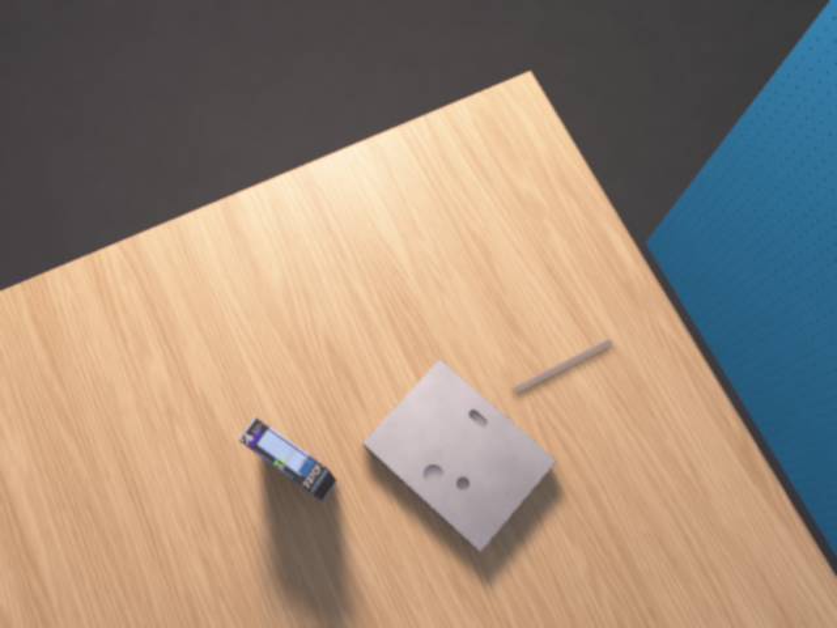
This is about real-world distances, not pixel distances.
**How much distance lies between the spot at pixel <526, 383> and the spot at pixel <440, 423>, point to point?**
62 mm

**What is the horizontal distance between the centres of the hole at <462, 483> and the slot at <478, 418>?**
40 mm

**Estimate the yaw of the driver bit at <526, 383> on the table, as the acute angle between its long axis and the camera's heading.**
59 degrees

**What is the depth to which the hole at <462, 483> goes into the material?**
5 mm

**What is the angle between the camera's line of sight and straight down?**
17 degrees

